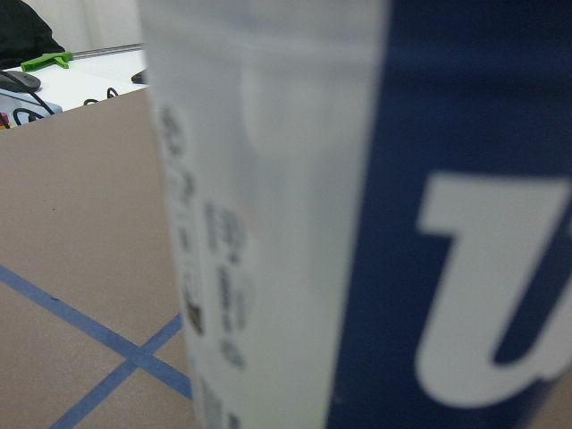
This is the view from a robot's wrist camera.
Find the distance between the spot at (436, 351) and the camera.
A) 2.4 inches
B) 5.2 inches
C) 3.5 inches
Answer:
C
Camera-to-spot at (142, 207) range?
A) 69.9 inches
B) 15.0 inches
C) 41.9 inches
D) 25.1 inches
Answer:
B
the spot at (45, 363) or the spot at (440, 149) nearer to camera
A) the spot at (45, 363)
B) the spot at (440, 149)
Answer:
B
So how much further back is the spot at (142, 355) than the spot at (377, 37), then?
A) 10.7 inches
B) 3.9 inches
C) 6.4 inches
Answer:
C
Depth reading at the spot at (148, 177)?
A) 16.9 inches
B) 29.8 inches
C) 9.6 inches
Answer:
A
